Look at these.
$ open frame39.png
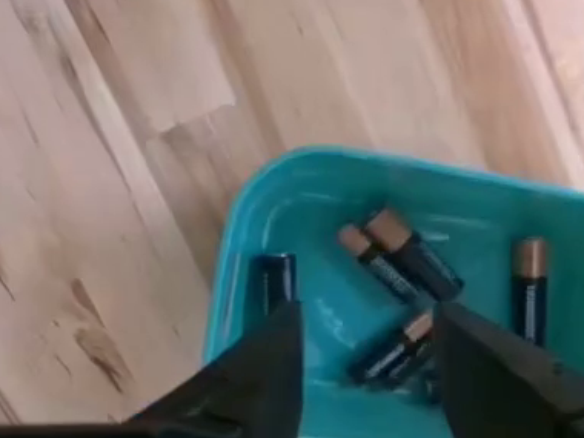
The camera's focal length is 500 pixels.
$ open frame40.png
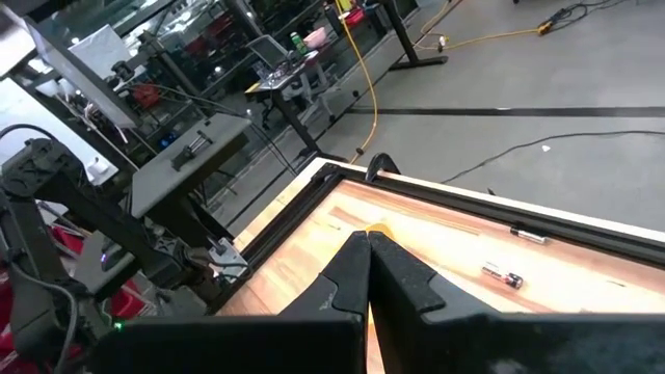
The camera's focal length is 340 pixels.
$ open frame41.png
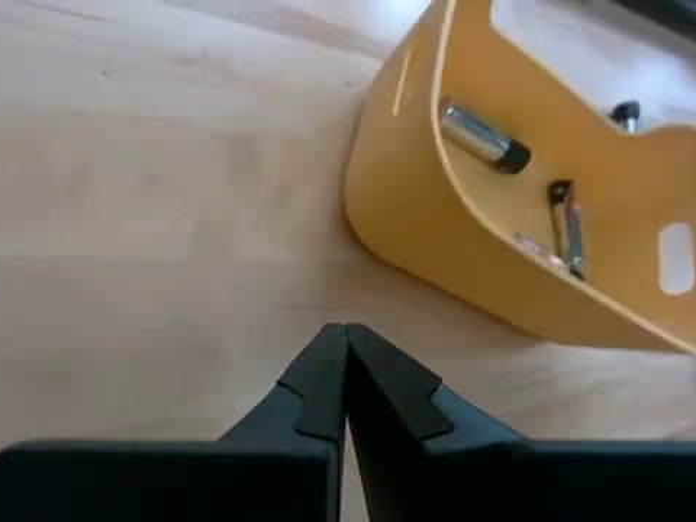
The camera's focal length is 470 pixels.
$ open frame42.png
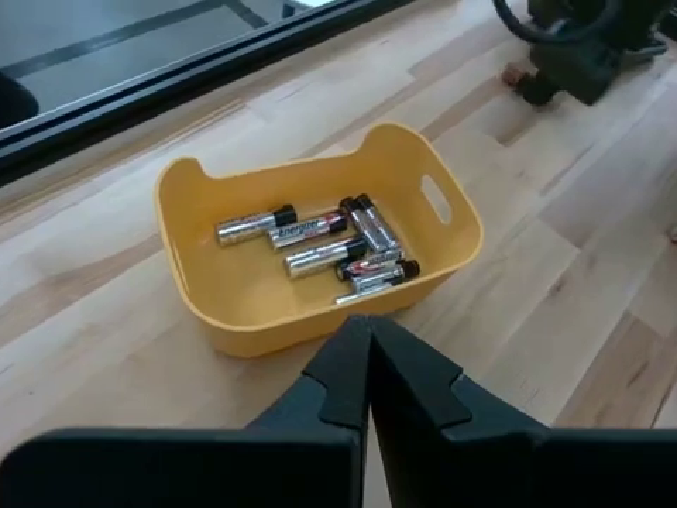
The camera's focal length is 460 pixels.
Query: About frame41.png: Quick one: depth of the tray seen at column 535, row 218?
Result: 22.7 cm.
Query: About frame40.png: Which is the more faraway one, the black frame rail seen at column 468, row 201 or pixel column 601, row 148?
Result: Pixel column 601, row 148.
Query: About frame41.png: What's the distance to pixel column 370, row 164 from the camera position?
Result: 15.1 cm.
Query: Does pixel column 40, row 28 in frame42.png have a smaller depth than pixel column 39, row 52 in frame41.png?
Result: Nope.
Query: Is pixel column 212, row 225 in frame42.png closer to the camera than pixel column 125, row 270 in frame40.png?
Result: Yep.
